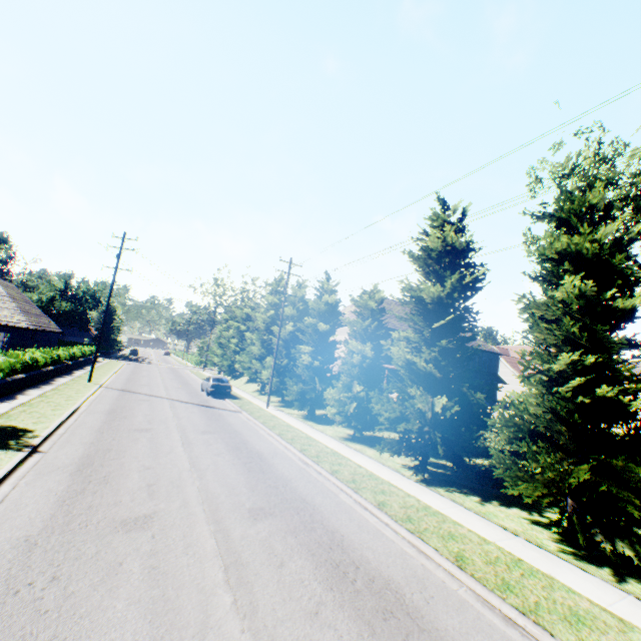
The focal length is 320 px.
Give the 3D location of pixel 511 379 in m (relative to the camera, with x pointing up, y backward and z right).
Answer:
(-8.34, -45.59, 27.14)

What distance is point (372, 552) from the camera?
274 inches

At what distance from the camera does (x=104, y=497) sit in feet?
25.1

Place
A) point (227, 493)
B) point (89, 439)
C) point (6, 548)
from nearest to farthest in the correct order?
point (6, 548) → point (227, 493) → point (89, 439)

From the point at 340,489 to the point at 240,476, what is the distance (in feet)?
10.5

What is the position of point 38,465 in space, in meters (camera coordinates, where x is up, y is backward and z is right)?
(-4.02, -8.90, -7.83)

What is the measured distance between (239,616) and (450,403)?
9602 millimetres

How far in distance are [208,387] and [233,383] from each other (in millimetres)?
12987

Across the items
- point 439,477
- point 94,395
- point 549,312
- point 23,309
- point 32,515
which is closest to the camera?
point 32,515

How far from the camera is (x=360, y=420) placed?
682 inches

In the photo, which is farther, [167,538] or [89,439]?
[89,439]

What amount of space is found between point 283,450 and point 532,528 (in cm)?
903

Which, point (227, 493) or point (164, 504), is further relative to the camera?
point (227, 493)

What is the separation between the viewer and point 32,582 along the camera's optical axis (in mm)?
4781

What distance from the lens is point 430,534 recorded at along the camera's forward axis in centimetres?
792

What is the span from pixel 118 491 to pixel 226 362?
3436 centimetres

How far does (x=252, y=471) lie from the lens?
425 inches

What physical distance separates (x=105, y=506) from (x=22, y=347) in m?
28.5

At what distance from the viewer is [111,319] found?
62906 millimetres

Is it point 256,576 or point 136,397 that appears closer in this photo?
point 256,576

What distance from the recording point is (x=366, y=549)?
7035mm

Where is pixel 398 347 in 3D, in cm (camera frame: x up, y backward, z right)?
(-124, -1496, 362)

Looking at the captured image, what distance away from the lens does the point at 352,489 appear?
400 inches
